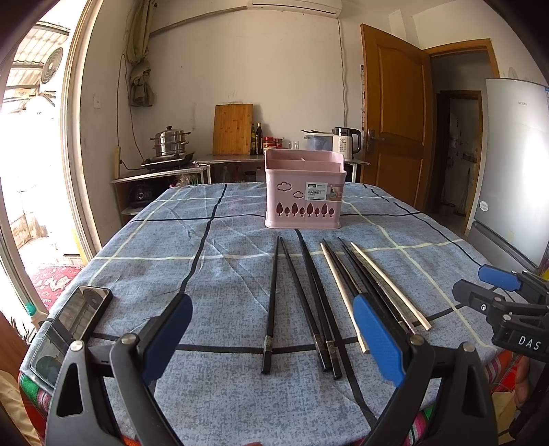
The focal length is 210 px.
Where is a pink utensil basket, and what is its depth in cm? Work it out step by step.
Pixel: (304, 190)
Edges: (266, 189), (343, 189)
Size in pixels = 343 - 266 = 77 px
Real size ≈ 13.8 cm
Depth = focal length · real size / size in pixels = 210 · 13.8 / 77 = 37.6 cm
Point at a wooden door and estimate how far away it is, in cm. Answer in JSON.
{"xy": [395, 120], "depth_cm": 127.6}
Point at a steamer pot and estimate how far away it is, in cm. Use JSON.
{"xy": [170, 144], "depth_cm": 124.6}
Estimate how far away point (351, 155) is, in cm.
129.8
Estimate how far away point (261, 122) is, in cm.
154.7
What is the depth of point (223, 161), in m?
1.231
